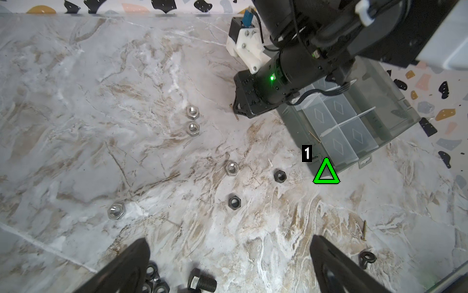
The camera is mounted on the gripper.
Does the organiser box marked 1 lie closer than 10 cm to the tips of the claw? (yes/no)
no
